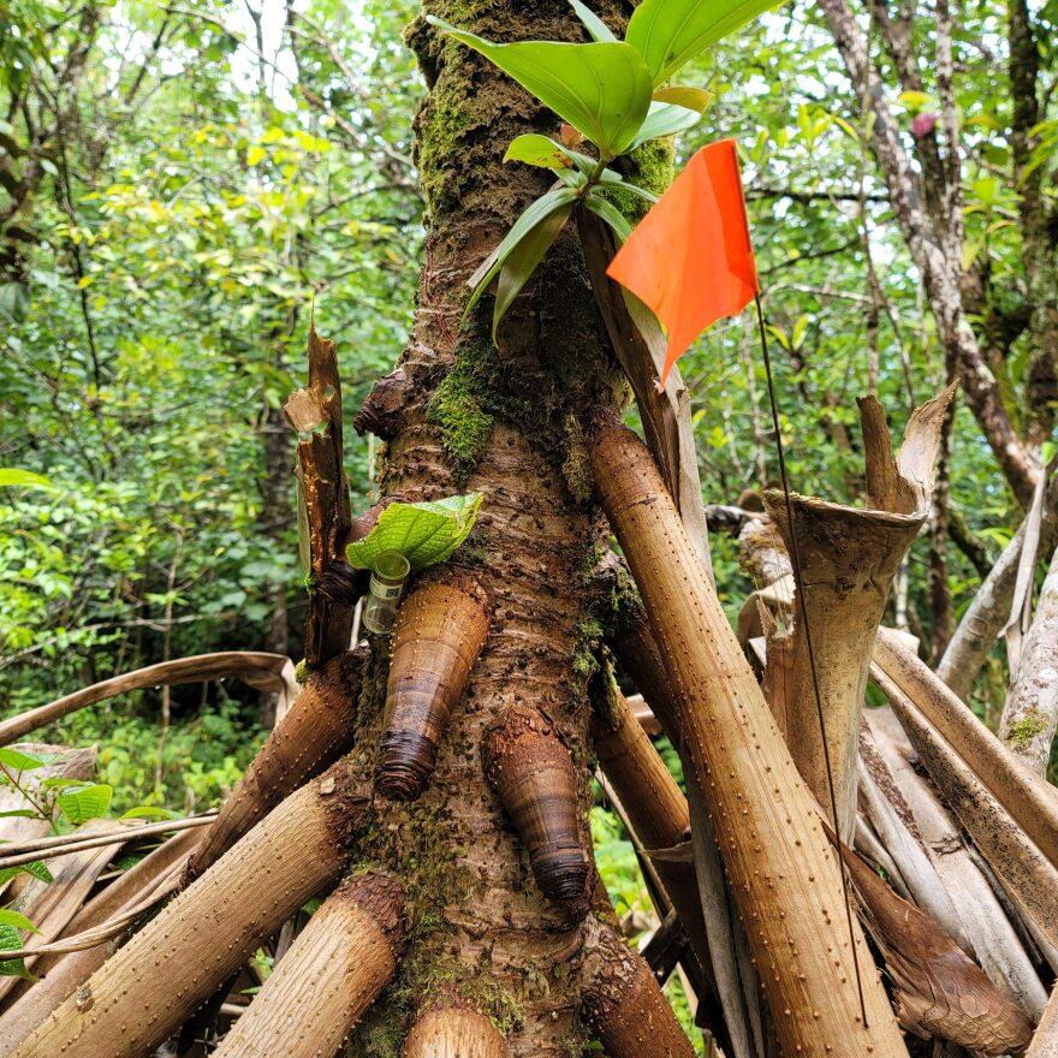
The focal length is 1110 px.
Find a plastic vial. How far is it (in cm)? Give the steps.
Location: (385, 592)
Edge pixels: (375, 634), (396, 551)
Apparent span = √((396 − 375)² + (634 − 551)²) = 86 px
Real span ≈ 7.6 cm
Depth = focal length × real span / apparent span = 1110 × 7.6 / 86 = 98.1 cm
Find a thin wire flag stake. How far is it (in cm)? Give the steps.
Location: (696, 296)
Edge pixels: (678, 176), (865, 1023)
Apparent span = √((865 − 678)² + (1023 − 176)²) = 867 px
Real span ≈ 59.6 cm
Depth = focal length × real span / apparent span = 1110 × 59.6 / 867 = 76.3 cm
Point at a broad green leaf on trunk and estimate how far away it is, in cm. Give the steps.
Location: (577, 83)
Edge pixels: (428, 18), (645, 112)
Apparent span = √((645 − 428)² + (112 − 18)²) = 236 px
Real span ≈ 18.3 cm
Depth = focal length × real span / apparent span = 1110 × 18.3 / 236 = 86.1 cm
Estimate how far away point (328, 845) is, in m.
0.962
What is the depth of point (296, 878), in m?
0.955
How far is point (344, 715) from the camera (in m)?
1.048
